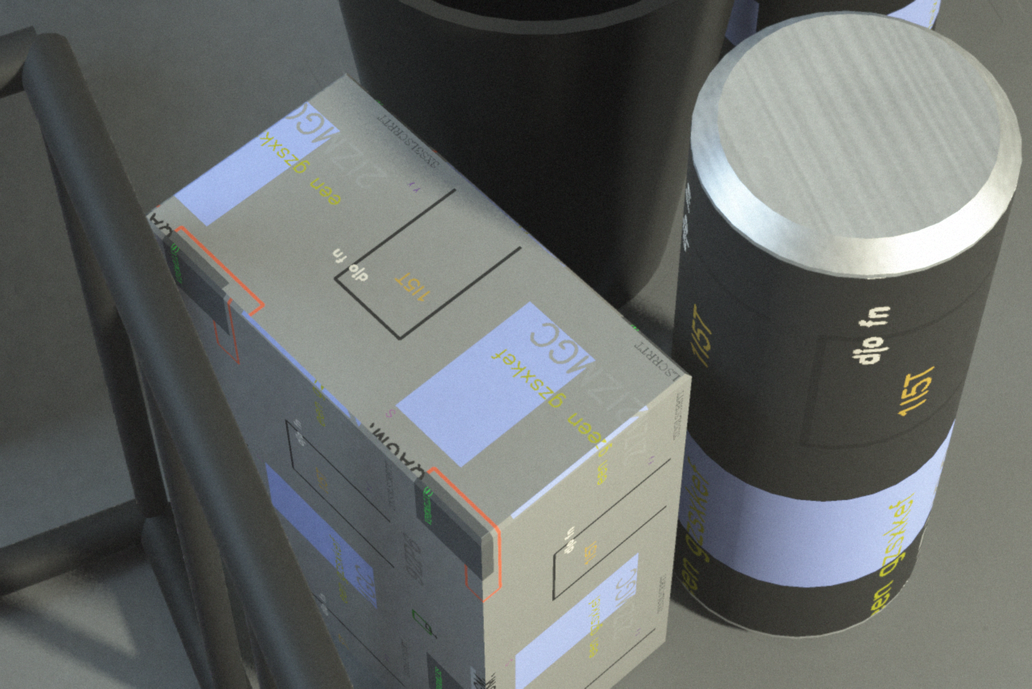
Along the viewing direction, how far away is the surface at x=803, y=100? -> Roughly 16.4 inches.
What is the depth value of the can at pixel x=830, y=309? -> Roughly 16.3 inches.
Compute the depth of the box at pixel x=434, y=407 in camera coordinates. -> Roughly 16.8 inches.
